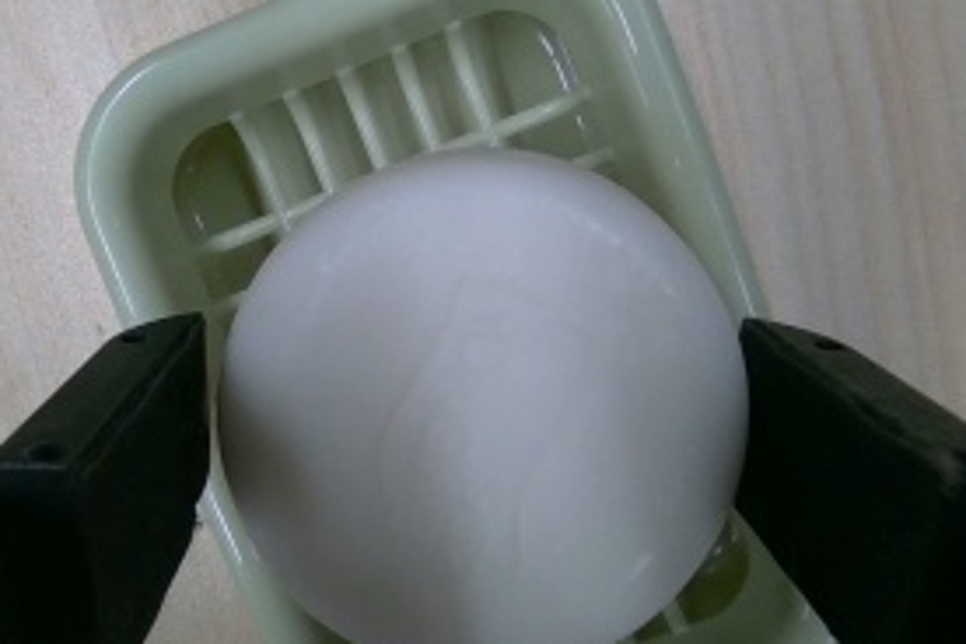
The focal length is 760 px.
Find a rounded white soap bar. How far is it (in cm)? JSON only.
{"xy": [481, 404], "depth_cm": 7.1}
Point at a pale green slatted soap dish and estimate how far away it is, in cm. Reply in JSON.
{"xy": [488, 40], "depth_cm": 12.7}
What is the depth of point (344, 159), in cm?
12.3
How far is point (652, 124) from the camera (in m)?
0.103
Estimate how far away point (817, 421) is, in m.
0.075
